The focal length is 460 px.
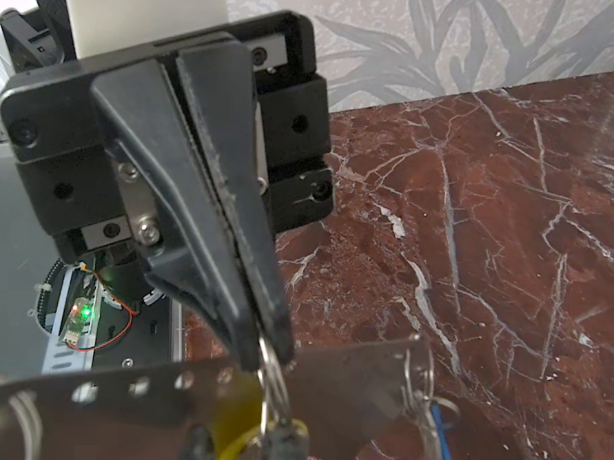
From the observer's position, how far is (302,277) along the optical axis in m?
0.49

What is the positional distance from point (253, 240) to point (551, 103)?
0.71 meters

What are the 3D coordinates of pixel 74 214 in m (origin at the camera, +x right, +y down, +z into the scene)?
(-0.078, -0.005, 0.146)

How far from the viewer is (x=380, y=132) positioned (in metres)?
0.65

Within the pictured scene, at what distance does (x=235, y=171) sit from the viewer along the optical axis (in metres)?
0.10

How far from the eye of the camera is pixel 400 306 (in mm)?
469

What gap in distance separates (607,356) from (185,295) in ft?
1.41

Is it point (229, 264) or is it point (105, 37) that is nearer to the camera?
point (229, 264)

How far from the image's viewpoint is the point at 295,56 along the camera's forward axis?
156 mm

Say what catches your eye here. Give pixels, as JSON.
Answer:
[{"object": "grey perforated keyring", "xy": [91, 434]}]

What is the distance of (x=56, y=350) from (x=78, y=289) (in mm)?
65

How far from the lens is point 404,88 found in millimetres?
759

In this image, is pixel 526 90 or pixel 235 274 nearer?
pixel 235 274

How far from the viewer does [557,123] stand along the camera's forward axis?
25.86 inches

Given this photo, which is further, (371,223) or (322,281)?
(371,223)

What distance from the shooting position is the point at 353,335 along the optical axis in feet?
1.47

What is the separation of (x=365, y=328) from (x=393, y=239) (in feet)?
0.36

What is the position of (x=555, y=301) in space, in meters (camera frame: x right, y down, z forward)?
(0.220, 0.058, 0.476)
